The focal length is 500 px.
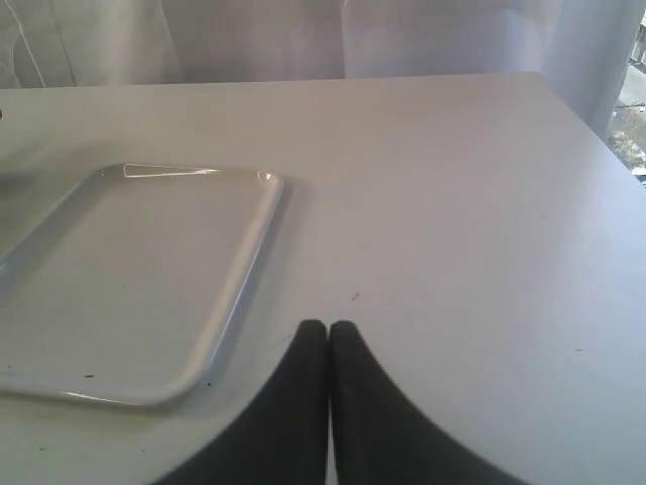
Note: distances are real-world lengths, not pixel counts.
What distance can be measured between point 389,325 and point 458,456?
286 millimetres

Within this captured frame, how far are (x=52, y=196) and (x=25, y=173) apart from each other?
0.227ft

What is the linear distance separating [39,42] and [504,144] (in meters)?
0.67

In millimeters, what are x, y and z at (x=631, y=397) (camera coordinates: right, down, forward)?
(183, 106, 296)

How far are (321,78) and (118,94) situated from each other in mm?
292

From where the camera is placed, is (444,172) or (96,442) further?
(444,172)

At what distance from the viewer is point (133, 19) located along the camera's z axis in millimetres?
712

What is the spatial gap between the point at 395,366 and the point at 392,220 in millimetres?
158

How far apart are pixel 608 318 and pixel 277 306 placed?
231mm

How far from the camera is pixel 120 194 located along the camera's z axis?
19.52 inches

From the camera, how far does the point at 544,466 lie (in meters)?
0.27

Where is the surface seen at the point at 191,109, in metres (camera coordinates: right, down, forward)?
(-0.172, -0.144, 0.659)

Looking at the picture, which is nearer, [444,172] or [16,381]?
[16,381]

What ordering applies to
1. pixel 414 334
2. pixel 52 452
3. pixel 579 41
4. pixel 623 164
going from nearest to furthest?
pixel 52 452
pixel 414 334
pixel 623 164
pixel 579 41

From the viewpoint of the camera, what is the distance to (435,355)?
32.7 centimetres

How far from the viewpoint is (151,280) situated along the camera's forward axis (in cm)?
39.5

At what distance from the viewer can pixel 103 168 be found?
1.763ft

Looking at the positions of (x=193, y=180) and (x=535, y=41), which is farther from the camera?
(x=535, y=41)

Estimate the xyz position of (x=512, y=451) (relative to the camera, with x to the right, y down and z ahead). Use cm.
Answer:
(10.3, 12.6, 27.3)

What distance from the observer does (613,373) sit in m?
0.31

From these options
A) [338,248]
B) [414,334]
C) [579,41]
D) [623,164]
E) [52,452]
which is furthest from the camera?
[579,41]

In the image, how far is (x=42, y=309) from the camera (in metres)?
0.37

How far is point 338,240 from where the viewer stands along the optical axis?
1.402ft
